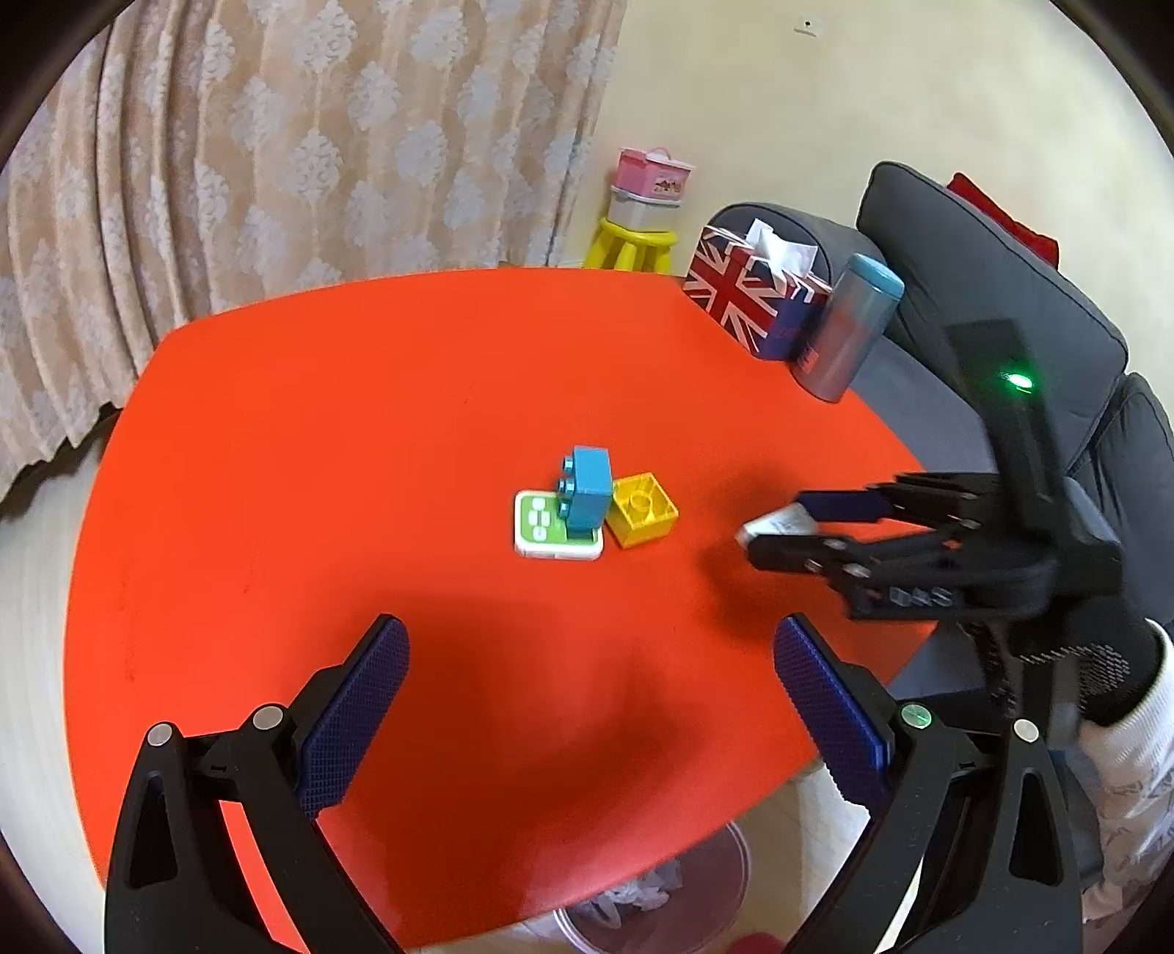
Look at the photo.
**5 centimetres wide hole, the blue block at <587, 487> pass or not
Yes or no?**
yes

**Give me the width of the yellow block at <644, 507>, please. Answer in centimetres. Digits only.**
3.8

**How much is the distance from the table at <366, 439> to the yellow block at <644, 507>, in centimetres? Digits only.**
17.8

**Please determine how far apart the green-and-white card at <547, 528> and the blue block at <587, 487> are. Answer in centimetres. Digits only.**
3.4

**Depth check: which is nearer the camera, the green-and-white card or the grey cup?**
green-and-white card

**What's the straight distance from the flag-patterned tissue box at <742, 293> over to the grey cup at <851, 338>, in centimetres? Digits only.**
13.3

